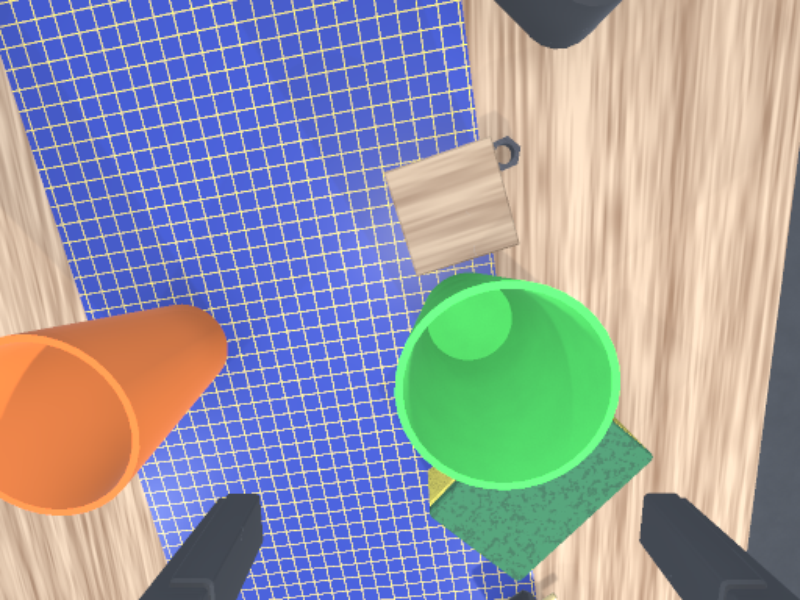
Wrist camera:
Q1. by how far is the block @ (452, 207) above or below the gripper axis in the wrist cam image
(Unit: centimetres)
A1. The tool-frame vertical offset from the gripper line to the block @ (452, 207) comes out to 8.0 cm up.

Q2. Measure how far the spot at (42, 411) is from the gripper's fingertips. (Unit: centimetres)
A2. The spot at (42, 411) is located 20.5 cm from the end effector's fingertips.

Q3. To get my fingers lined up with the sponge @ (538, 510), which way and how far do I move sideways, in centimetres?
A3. Relative to the jaws, the side-to-side position of the sponge @ (538, 510) is 6.4 cm to the right.

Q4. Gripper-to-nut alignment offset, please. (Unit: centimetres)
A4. To aim the arm at the nut, jog it 4.7 cm to the right and 11.4 cm up.

